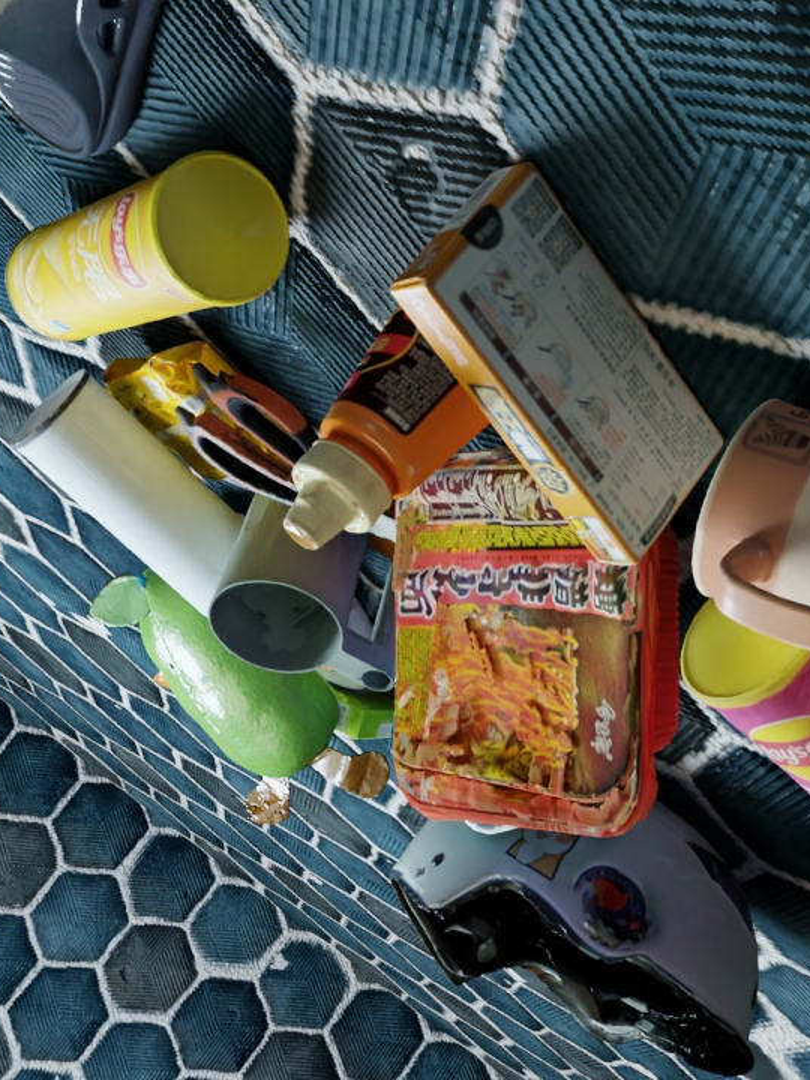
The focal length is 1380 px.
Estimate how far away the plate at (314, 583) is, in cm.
105.5
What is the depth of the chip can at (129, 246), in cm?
72.1
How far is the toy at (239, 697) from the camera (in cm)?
104.8
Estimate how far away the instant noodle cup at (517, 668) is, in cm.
68.1
